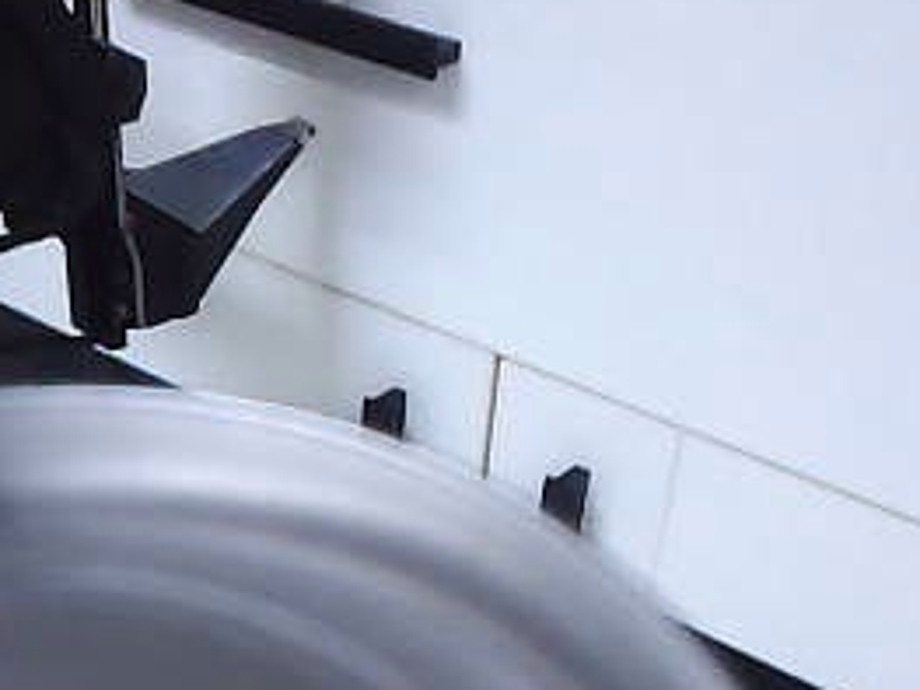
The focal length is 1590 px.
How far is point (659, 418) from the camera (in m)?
0.508
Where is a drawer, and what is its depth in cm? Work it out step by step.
Pixel: (550, 429)
Endpoints: (496, 434), (667, 505)
Size in pixels = √((667 - 496)² + (505 - 434)²) = 185 px
Actual size ≈ 6.6 cm
Distance from the camera = focal length · actual size / size in pixels = 1590 · 6.6 / 185 = 56.7 cm
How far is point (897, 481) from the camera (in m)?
0.464
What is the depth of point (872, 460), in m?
0.466
